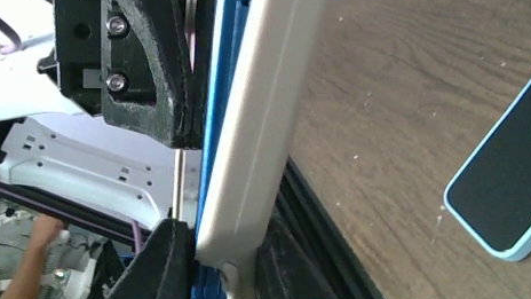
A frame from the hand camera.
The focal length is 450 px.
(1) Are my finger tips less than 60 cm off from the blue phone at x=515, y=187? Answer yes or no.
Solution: Yes.
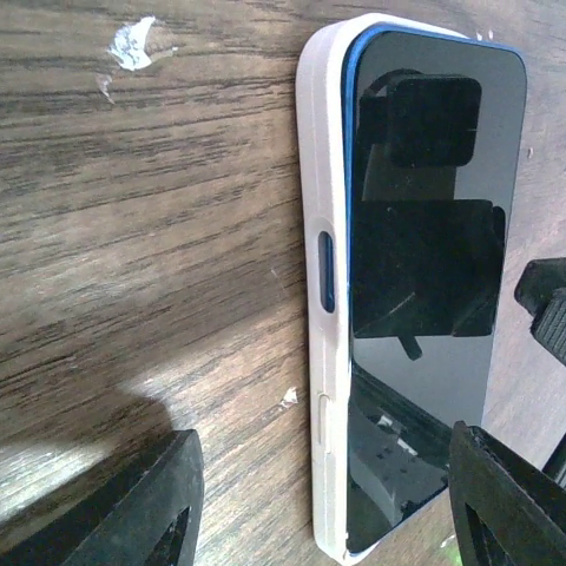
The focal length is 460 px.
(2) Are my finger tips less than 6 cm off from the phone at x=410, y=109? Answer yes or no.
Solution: No.
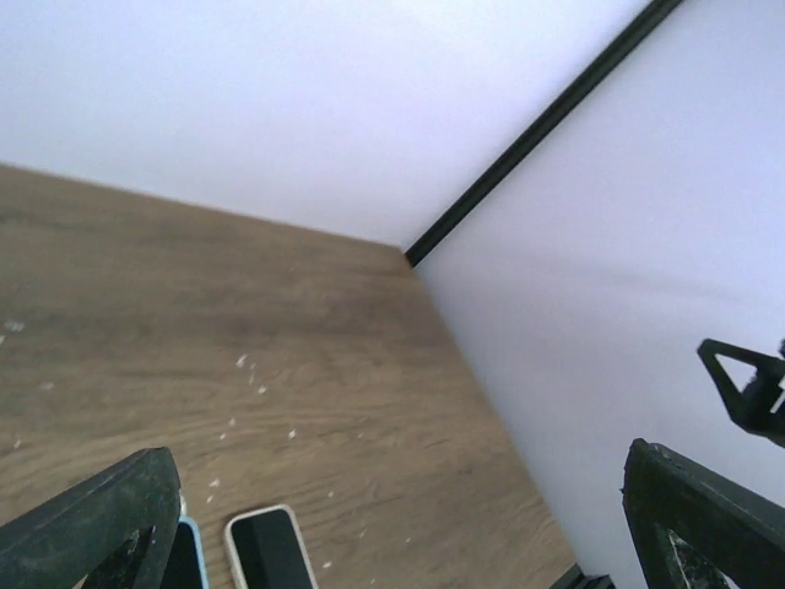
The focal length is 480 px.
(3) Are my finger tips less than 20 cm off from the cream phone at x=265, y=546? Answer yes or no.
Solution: No.
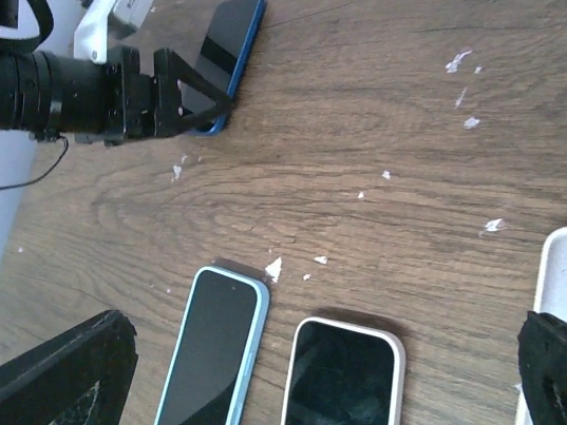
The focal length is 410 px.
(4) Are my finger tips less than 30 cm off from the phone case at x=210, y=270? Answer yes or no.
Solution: Yes.
